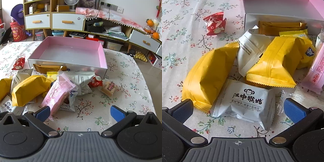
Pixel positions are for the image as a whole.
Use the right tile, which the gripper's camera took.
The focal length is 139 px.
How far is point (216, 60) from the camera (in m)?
0.195
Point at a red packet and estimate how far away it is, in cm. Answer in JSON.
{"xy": [215, 23], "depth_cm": 27.1}
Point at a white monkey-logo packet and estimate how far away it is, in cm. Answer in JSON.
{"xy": [248, 101], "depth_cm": 18.6}
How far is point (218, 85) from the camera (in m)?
0.187
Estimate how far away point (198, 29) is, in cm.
30.6
